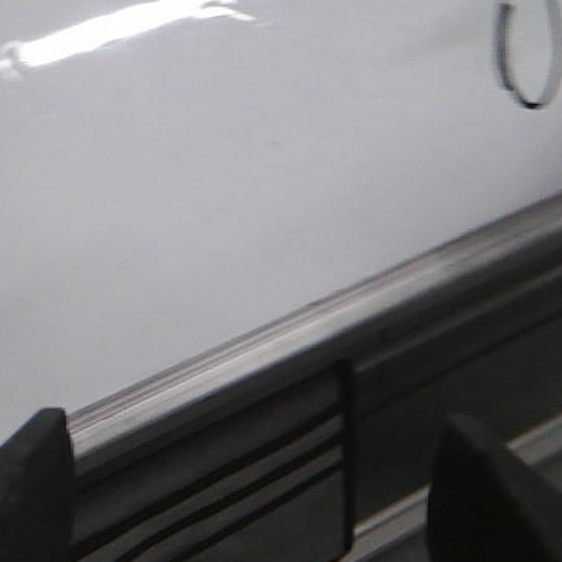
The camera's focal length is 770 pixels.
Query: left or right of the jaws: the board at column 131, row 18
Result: Compared with the jaws, the board at column 131, row 18 is off to the left.
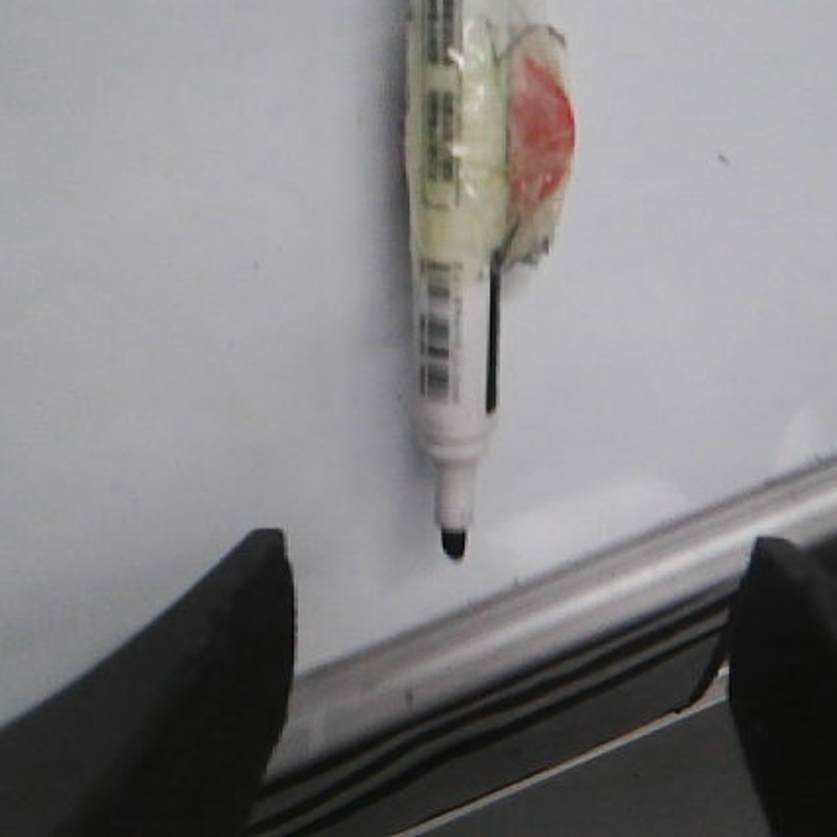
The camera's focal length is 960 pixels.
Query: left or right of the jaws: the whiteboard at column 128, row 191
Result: Compared with the jaws, the whiteboard at column 128, row 191 is off to the left.
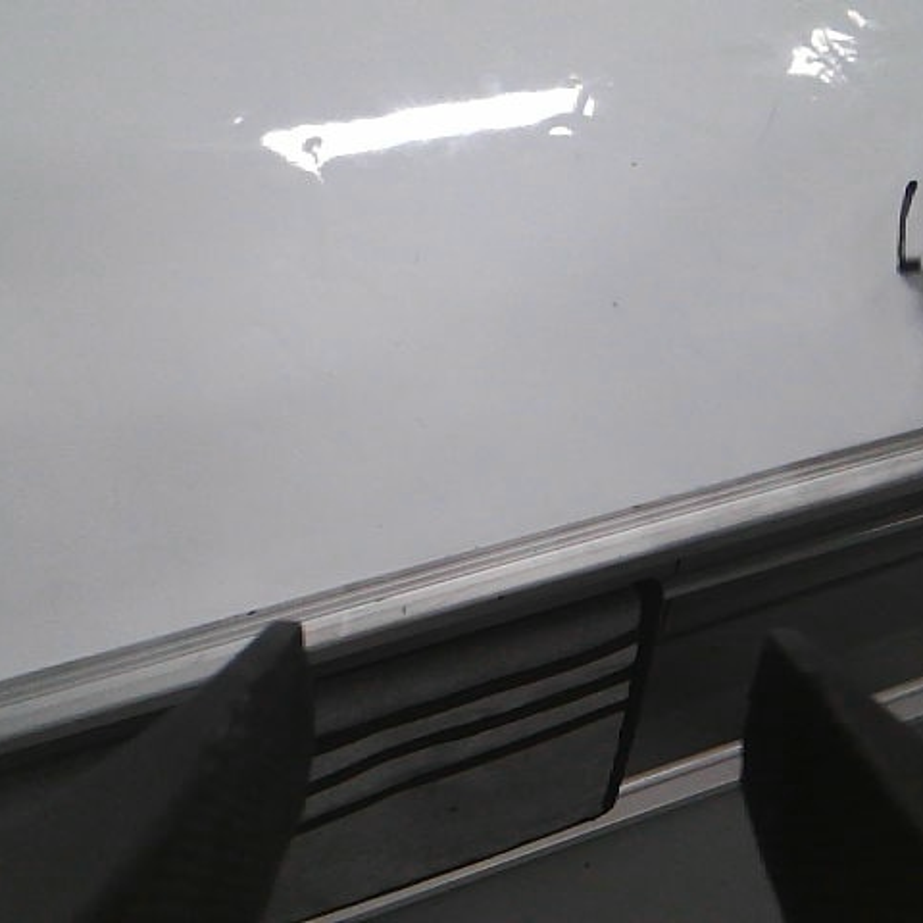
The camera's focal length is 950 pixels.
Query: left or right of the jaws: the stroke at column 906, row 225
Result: Compared with the jaws, the stroke at column 906, row 225 is off to the right.
